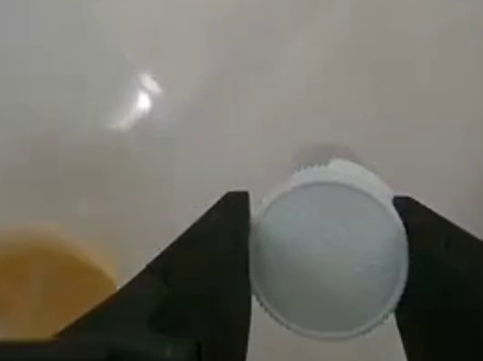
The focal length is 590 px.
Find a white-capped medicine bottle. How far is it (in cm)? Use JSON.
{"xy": [330, 261], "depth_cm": 9.1}
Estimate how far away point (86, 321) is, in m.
0.06
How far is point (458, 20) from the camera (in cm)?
36.6
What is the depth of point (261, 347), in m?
0.32
